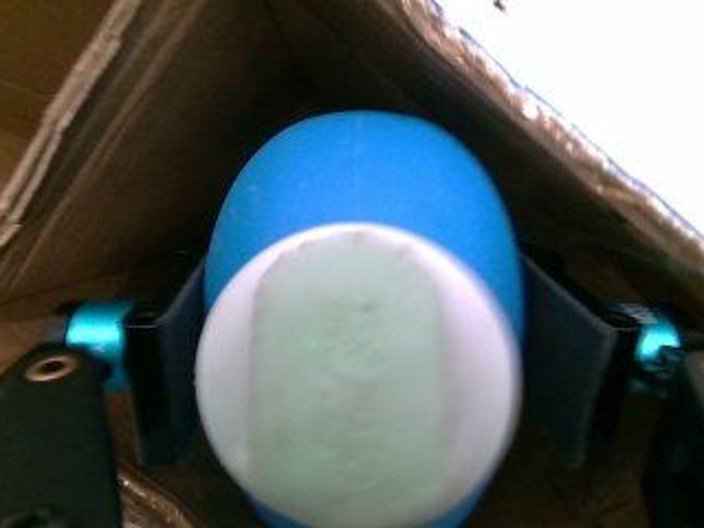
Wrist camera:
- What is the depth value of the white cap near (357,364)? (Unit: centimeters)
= 6.6
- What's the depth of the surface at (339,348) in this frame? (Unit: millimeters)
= 66
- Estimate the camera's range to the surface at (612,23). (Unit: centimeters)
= 22.3
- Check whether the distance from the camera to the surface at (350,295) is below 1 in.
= no
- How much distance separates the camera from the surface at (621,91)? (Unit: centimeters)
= 22.6
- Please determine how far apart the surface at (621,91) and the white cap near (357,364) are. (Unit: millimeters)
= 221
